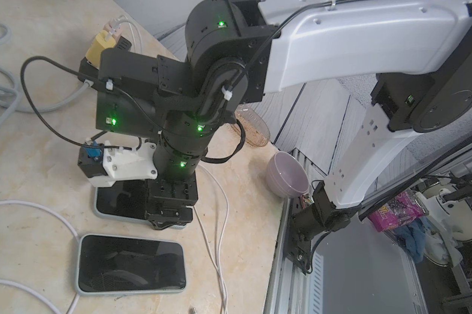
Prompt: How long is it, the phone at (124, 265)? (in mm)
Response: It comes to about 144 millimeters.

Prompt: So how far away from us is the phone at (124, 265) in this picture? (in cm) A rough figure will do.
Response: Maybe 33 centimeters.

